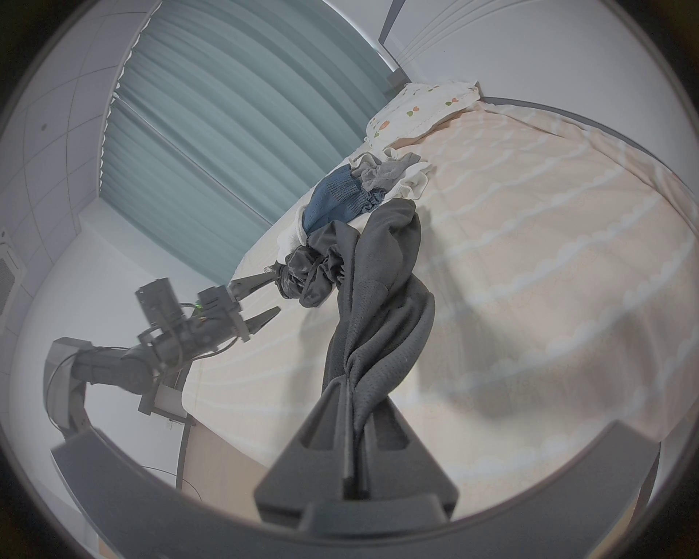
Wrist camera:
**Camera distance of the spot at pixel column 493, row 330? Use mm.**
Somewhere near 150 mm.

**Let me know the depth of the spot at pixel column 347, row 119. Use mm.**
Around 1163 mm.

**How far are the spot at pixel column 513, row 251 and the spot at pixel column 190, row 217 from each other? Use mm.**
Roughly 2683 mm in a straight line.

**Need to know the nearer one: the spot at pixel column 513, row 251 or the spot at pixel column 414, row 113.**
The spot at pixel column 513, row 251 is closer to the camera.

**How far back from the lens is the spot at pixel column 190, row 217? Use mm.**
Close to 1747 mm.

